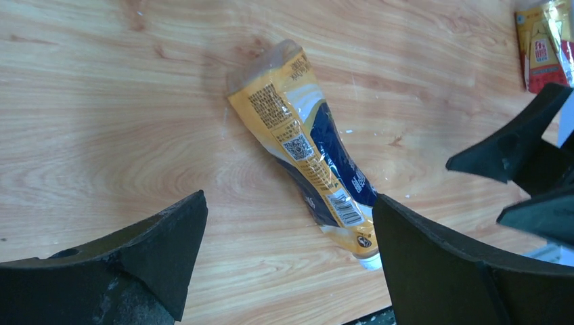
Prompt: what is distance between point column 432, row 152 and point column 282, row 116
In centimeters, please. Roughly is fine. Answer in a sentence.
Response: Between point column 432, row 152 and point column 282, row 116, the distance is 27 centimeters.

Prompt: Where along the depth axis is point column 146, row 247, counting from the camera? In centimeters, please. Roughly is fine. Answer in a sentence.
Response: Looking through the camera, point column 146, row 247 is about 9 centimeters away.

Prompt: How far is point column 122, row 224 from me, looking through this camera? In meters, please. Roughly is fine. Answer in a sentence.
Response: The camera sees point column 122, row 224 at a depth of 0.20 meters.

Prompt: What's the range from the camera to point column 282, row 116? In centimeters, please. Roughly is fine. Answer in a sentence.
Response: Along the camera's viewing axis, point column 282, row 116 is 20 centimeters out.

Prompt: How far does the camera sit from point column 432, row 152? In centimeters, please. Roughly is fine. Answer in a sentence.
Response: Point column 432, row 152 lies at roughly 38 centimeters from the camera.

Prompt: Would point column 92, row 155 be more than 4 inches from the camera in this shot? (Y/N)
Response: Y

